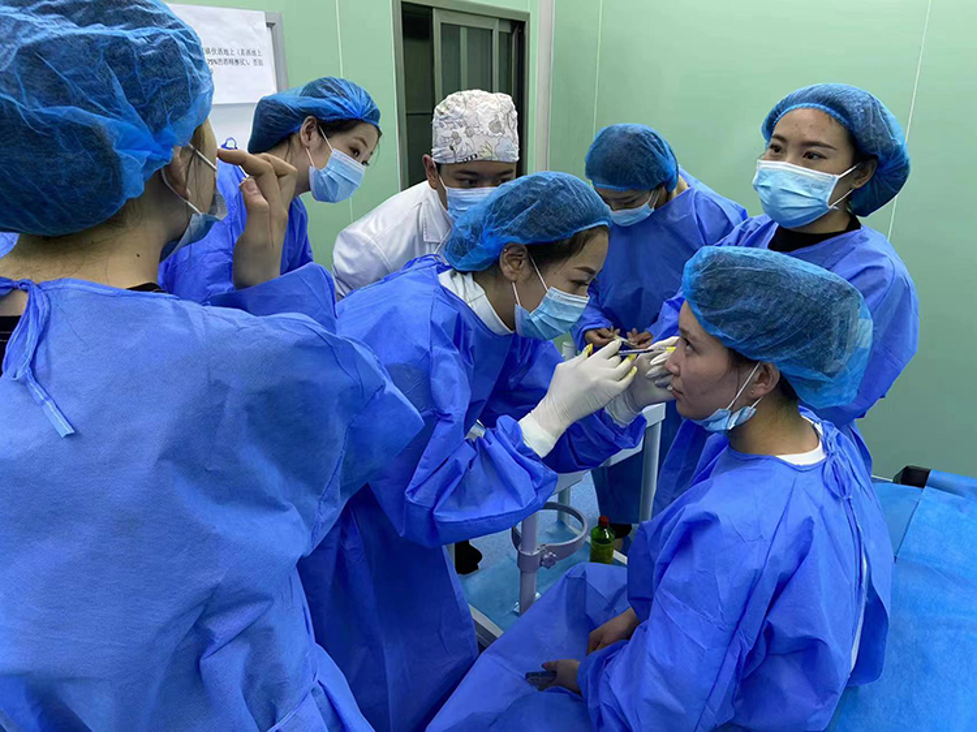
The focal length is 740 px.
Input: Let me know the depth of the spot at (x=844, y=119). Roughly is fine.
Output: About 1397 mm
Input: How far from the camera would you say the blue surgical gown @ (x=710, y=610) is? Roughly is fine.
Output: About 976 mm
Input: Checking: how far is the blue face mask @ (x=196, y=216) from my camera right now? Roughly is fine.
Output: About 742 mm
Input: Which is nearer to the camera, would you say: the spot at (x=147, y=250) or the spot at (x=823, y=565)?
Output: The spot at (x=147, y=250)
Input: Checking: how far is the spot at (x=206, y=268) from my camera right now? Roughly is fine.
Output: About 1350 mm
